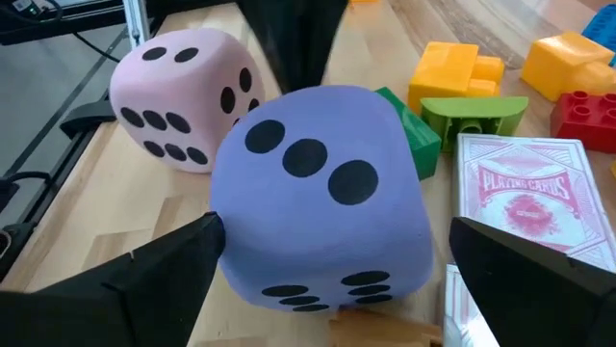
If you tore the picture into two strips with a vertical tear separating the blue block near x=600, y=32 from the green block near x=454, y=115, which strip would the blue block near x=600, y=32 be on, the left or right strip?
Right.
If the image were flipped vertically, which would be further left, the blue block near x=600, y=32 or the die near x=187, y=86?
The die.
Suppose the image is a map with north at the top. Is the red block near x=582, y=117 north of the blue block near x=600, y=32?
No.
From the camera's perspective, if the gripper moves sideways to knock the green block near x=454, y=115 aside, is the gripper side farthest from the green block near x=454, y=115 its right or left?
Left.
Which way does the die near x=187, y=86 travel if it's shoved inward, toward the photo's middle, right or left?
Right.
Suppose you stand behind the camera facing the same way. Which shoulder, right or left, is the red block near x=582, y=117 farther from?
Left.
